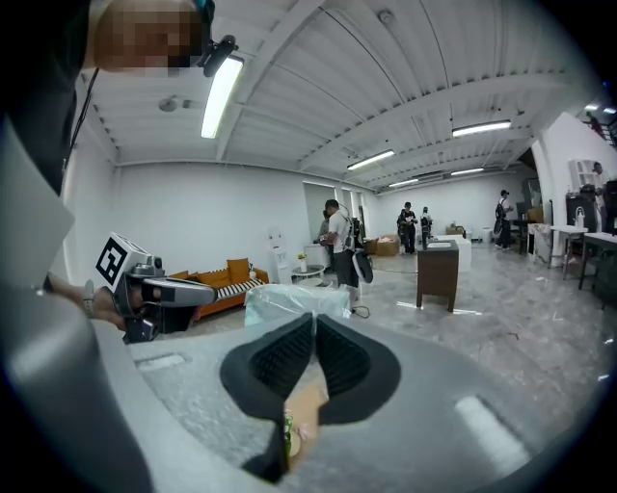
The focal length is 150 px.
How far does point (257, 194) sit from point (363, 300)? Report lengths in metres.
About 3.035 metres apart.
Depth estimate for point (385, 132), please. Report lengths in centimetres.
Somewhere near 247.5 centimetres.
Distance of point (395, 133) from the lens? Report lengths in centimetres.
I'd say 248.1 centimetres.
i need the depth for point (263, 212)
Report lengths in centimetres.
Close to 319.3 centimetres.
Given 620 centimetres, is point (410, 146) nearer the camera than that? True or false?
true
